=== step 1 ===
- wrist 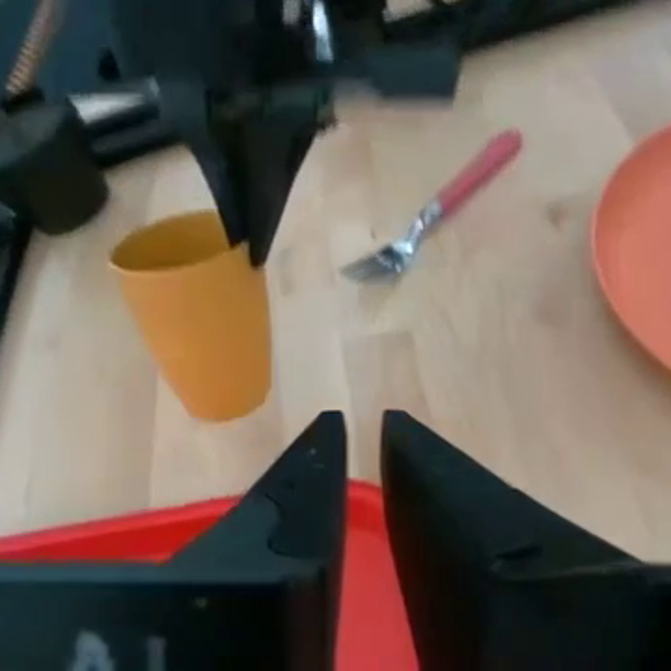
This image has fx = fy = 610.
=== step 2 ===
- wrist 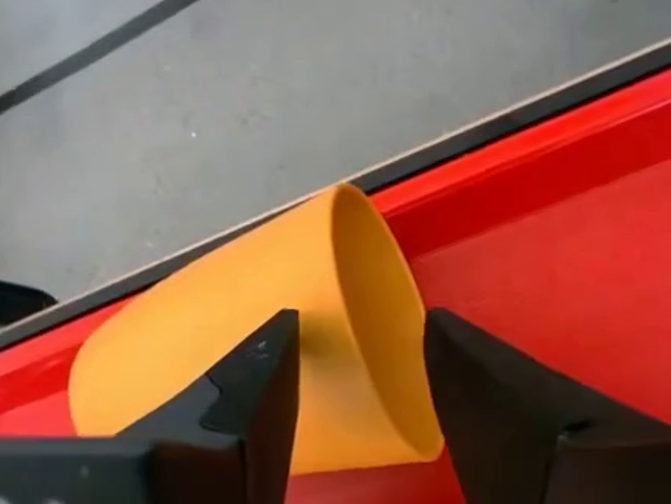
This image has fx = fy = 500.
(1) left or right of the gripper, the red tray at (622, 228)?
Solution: Right
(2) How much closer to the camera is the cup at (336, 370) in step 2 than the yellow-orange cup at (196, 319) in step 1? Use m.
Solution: 0.176 m
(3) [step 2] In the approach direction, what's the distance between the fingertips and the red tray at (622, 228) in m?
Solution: About 0.054 m
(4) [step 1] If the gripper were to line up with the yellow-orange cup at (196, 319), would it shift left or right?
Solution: Left
